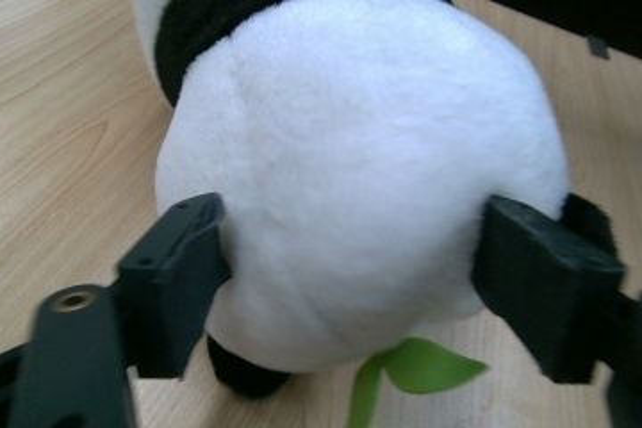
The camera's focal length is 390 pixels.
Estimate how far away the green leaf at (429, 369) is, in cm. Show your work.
Actual size ~ 2.2 cm
Edges: (420, 392), (440, 346)
Apparent size = sqrt((440 - 420)**2 + (392 - 346)**2) = 50 px
Distance from the camera = focal length * actual size / apparent size = 390 * 2.2 / 50 = 17.2 cm
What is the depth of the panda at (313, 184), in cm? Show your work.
Actual size ~ 11.6 cm
Edges: (157, 203), (564, 154)
Apparent size = sqrt((564 - 157)**2 + (203 - 154)**2) = 410 px
Distance from the camera = focal length * actual size / apparent size = 390 * 11.6 / 410 = 11.0 cm
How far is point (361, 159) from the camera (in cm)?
10.0
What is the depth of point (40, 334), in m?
0.06
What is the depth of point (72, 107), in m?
0.22
